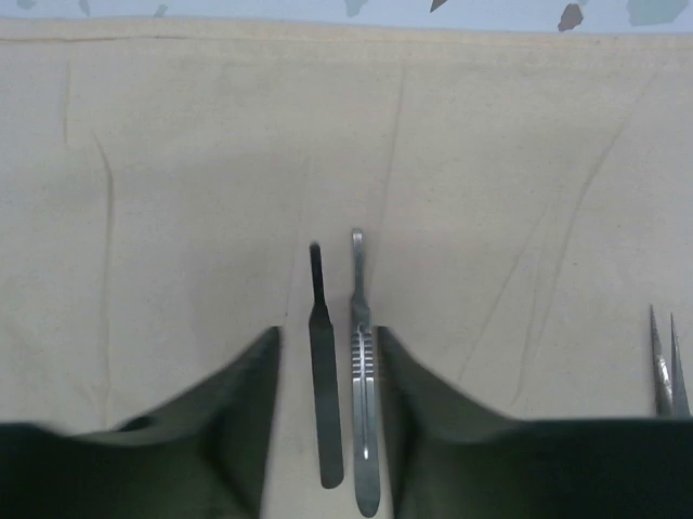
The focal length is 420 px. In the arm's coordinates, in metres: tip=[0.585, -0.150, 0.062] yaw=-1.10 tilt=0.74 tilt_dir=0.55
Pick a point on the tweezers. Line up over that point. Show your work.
Tweezers: pixel (669, 388)
Spot straight below the gripper: (339, 310)
Offset right in the image ≈ 0.144 m
Offset up in the image ≈ -0.032 m
Image right, in the arm's axes = (cos(yaw), sin(yaw)) = (cos(-1.10), sin(-1.10)) = (0.454, -0.891)
Image up, in the arm's axes = (-sin(yaw), cos(yaw)) = (0.891, 0.454)
Move = offset right × image right + offset up × image up = 0.144 × (0.454, -0.891) + (-0.032) × (0.891, 0.454) = (0.037, -0.143) m
New position = tip + move = (0.585, -0.150) + (0.037, -0.143) = (0.622, -0.293) m
Length of the move = √(0.037² + (-0.143)²) = 0.148 m
Lined up already (within 0.02 m)? 0.148 ≥ 0.02, so no
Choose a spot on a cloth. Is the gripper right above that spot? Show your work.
Cloth: pixel (509, 168)
Spot straight below the gripper: (339, 310)
Offset right in the image ≈ 0.071 m
Offset up in the image ≈ 0.062 m
Image right, in the arm's axes = (cos(yaw), sin(yaw)) = (cos(-1.10), sin(-1.10)) = (0.454, -0.891)
Image up, in the arm's axes = (-sin(yaw), cos(yaw)) = (0.891, 0.454)
Move = offset right × image right + offset up × image up = 0.071 × (0.454, -0.891) + 0.062 × (0.891, 0.454) = (0.087, -0.035) m
New position = tip + move = (0.585, -0.150) + (0.087, -0.035) = (0.672, -0.185) m
Length of the move = √(0.087² + (-0.035)²) = 0.094 m
Lined up (within 0.02 m)? 0.094 ≥ 0.02, so no
